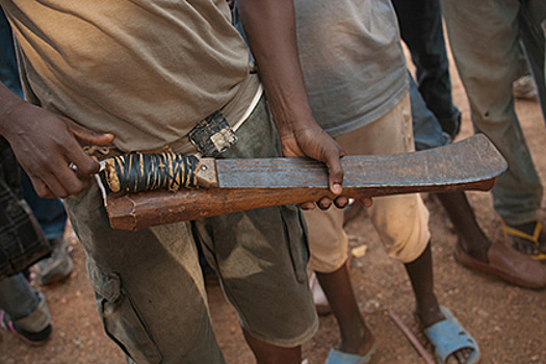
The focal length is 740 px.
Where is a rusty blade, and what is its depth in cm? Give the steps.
Position in the image: (372, 167)
Edges: (218, 176), (505, 161)
Span in the image = √((505 - 218)² + (176 - 161)²) = 287 px
Actual span ≈ 41.7 cm
Depth = focal length · actual span / span in the image = 740 · 41.7 / 287 = 107.5 cm
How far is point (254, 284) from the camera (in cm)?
110.1
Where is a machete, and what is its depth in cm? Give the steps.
Position in the image: (308, 181)
Edges: (108, 206), (501, 159)
Span in the image = √((501 - 108)² + (206 - 159)²) = 396 px
Actual span ≈ 56.1 cm
Depth = focal length · actual span / span in the image = 740 · 56.1 / 396 = 104.8 cm
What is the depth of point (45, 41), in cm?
93.1
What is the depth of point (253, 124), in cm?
107.9
